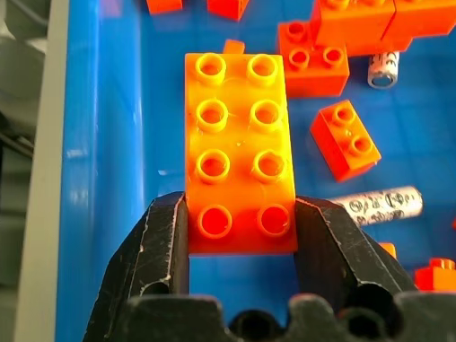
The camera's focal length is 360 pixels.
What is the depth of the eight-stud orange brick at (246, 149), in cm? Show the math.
Real span ≈ 3.0 cm
Edges: (186, 152), (291, 148)
Span in pixels = √((291 − 186)² + (152 − 148)²) = 105 px
Depth = focal length × real span / span in pixels = 360 × 3.0 / 105 = 10.3 cm
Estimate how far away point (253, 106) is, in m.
0.102
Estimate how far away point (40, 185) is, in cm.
17.8
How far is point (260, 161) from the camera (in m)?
0.099
